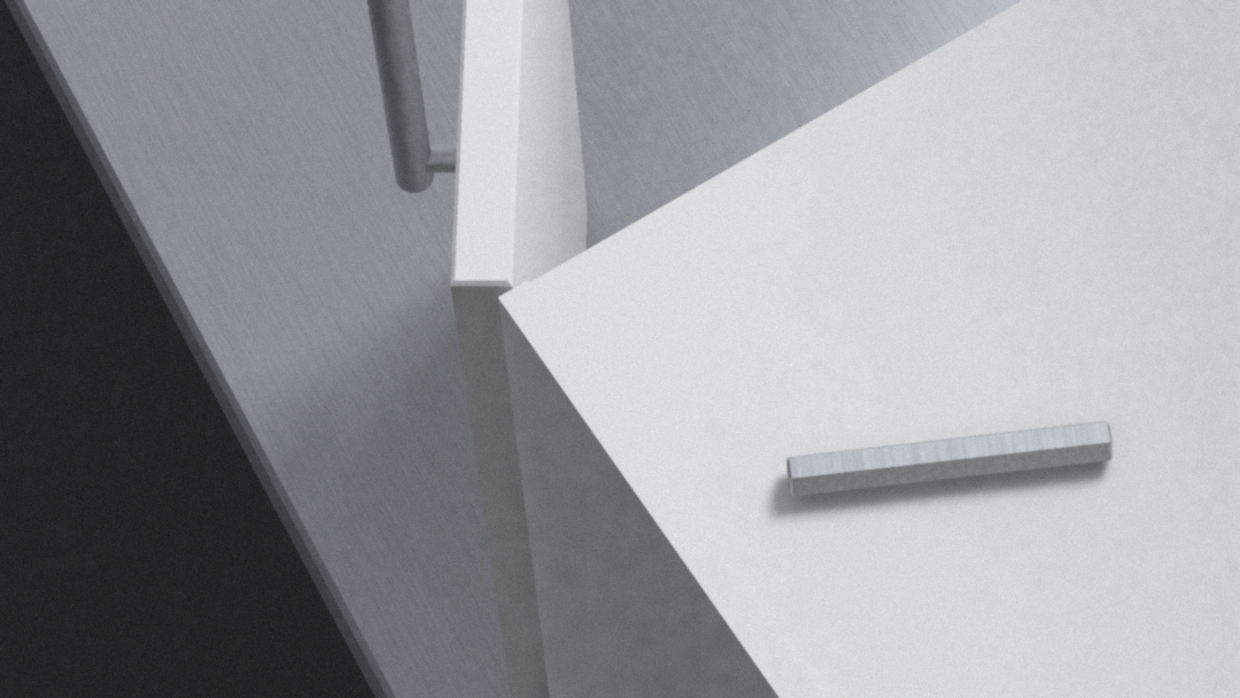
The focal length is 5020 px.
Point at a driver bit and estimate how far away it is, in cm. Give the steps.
Location: (949, 458)
Edges: (787, 476), (1112, 439)
Span in the image = √((1112 - 787)² + (476 - 439)²) = 327 px
Actual span ≈ 7.2 cm
Depth = focal length × actual span / span in the image = 5020 × 7.2 / 327 = 110.5 cm
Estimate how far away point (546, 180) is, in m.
1.26
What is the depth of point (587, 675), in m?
1.28
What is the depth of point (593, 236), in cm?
147.1
